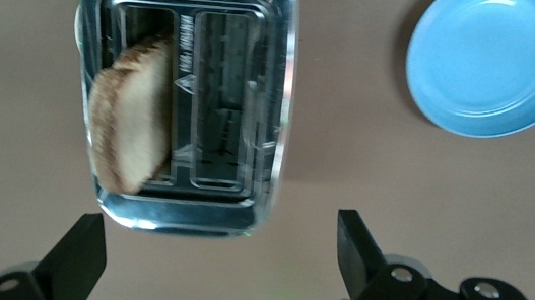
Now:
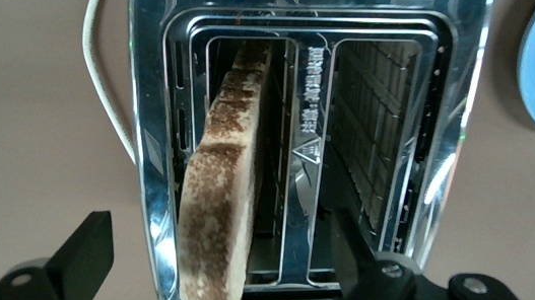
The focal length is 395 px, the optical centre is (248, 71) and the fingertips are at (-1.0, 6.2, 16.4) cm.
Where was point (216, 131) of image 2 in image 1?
[124, 61]
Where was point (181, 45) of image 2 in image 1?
[110, 11]
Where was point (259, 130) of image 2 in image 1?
[165, 75]
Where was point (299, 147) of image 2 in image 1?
[178, 80]
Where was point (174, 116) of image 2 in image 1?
[104, 55]
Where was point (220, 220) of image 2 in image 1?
[111, 103]
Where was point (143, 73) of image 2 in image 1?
[84, 25]
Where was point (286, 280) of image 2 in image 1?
[180, 183]
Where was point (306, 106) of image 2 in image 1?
[181, 53]
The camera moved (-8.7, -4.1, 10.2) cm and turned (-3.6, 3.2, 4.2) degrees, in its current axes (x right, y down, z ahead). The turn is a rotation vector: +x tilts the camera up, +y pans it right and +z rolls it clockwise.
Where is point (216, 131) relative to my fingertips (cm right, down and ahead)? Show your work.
Same point in image 1: (124, 61)
Lens distortion: small
Corrected for the turn = (124, 61) rotated by (3.6, -3.2, -4.2) degrees = (98, 46)
Parallax in x = 98 - 216 = -118 px
Pixels from centre = 98 - 248 = -150 px
Depth = (focal length * move right - pixels from centre * move ahead) / parallax = (395 * (-8.7) - (-150) * 10.2) / (-118) = (-3436.5 - (-1530)) / (-118) = -1906.5 / (-118) = 16.2 cm
Right of the camera = (x - centre x) * depth / focal length = (216 - 248) * 16.2 / 395 = -1.3 cm
Down from the camera = (y - centre y) * depth / focal length = (131 - 71) * 16.2 / 395 = 2.5 cm
Offset = (right, down, depth) - fingertips = (-1.3, 2.5, 16.2) - (-1.0, 6.2, 16.4) = (-0.3, -3.7, -0.2) cm
Would closing now pinch that exact spot? no
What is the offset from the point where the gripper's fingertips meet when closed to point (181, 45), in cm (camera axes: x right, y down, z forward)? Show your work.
Same point in image 1: (110, 11)
Lens distortion: small
Corrected for the turn = (110, 11) rotated by (3.6, -3.2, -4.2) degrees = (78, -5)
Parallax in x = 78 - 181 = -103 px
Pixels from centre = 78 - 248 = -170 px
Depth = (focal length * move right - pixels from centre * move ahead) / parallax = (395 * (-8.7) - (-170) * 10.2) / (-103) = (-3436.5 - (-1734)) / (-103) = -1702.5 / (-103) = 16.5 cm
Right of the camera = (x - centre x) * depth / focal length = (181 - 248) * 16.5 / 395 = -2.8 cm
Down from the camera = (y - centre y) * depth / focal length = (45 - 71) * 16.5 / 395 = -1.1 cm
Offset = (right, down, depth) - fingertips = (-2.8, -1.1, 16.5) - (-1.0, 6.2, 16.4) = (-1.8, -7.3, 0.1) cm
Would closing now pinch that exact spot? no
